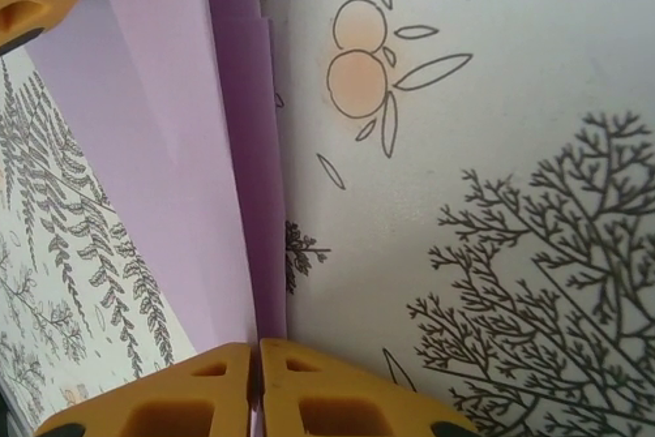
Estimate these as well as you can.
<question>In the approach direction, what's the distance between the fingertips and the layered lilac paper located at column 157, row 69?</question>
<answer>About 26 millimetres.</answer>
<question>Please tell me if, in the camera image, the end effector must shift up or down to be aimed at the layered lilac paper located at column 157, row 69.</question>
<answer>Up.</answer>
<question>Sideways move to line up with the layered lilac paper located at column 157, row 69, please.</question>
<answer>Left: 18 millimetres.</answer>
